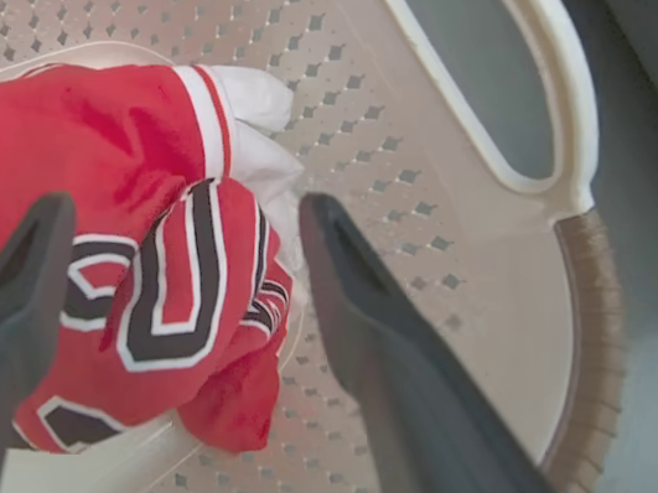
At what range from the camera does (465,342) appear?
0.664 ft

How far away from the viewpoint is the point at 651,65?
1.176 feet

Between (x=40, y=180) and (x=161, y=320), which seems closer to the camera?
(x=161, y=320)

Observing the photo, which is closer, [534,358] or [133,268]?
[133,268]

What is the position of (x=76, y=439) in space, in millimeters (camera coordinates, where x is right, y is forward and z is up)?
(-60, 142, -46)

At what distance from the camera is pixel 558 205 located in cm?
17.8

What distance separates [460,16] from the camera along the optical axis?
14.83 inches

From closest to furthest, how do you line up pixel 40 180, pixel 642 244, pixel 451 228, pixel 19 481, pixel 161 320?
pixel 161 320, pixel 40 180, pixel 451 228, pixel 19 481, pixel 642 244

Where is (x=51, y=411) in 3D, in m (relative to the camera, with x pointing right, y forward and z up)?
(-0.064, 0.137, -0.039)

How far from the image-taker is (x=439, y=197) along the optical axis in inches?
8.05

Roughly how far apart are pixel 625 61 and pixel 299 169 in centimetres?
27.9

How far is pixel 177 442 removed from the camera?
25.9 cm

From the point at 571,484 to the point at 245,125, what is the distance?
0.146 metres

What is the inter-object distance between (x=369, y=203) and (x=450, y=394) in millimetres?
162

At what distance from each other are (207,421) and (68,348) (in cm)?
12.3

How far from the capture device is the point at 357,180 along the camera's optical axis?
0.741 feet

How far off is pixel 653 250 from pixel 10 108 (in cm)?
38.6

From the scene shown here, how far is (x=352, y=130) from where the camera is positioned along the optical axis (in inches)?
8.55

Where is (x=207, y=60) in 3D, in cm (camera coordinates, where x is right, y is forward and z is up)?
(-4.9, 23.7, 7.6)

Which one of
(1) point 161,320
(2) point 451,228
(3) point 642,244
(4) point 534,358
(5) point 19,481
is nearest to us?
(1) point 161,320

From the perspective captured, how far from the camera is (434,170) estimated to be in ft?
0.660

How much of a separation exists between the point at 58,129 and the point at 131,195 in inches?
1.19

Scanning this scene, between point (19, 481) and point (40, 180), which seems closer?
point (40, 180)
